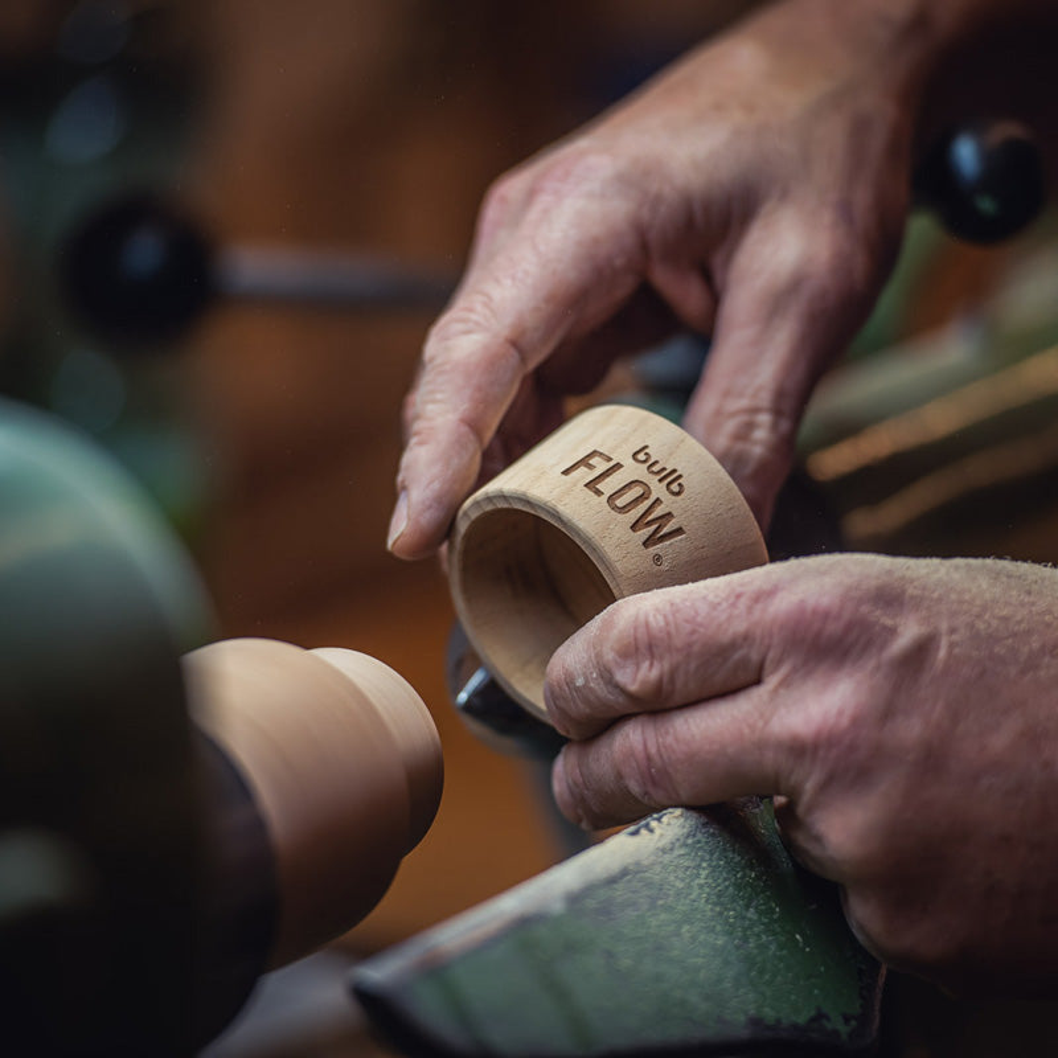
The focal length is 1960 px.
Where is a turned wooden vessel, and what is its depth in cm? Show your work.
Position in the image: (320, 771)
Opposite edges: (275, 642), (365, 911)
Apparent size = √((365 - 275)² + (911 - 642)²) = 284 px
Actual size ≈ 5.1 cm
Distance from the camera = focal length × actual size / apparent size = 1960 × 5.1 / 284 = 35.2 cm
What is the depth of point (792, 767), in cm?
35.6
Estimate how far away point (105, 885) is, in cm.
27.8
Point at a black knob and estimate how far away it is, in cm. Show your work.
Position in the image: (136, 273)
Opposite edges: (64, 246), (209, 299)
Apparent size = √((209 - 64)² + (299 - 246)²) = 154 px
Actual size ≈ 4.5 cm
Distance from the camera = focal length × actual size / apparent size = 1960 × 4.5 / 154 = 57.3 cm
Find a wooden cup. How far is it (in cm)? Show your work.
Position in the image: (589, 537)
Opposite edges: (459, 616), (713, 458)
Apparent size = √((713 - 459)² + (616 - 458)²) = 299 px
Actual size ≈ 6.0 cm
Distance from the camera = focal length × actual size / apparent size = 1960 × 6.0 / 299 = 39.3 cm
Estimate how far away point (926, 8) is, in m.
0.571
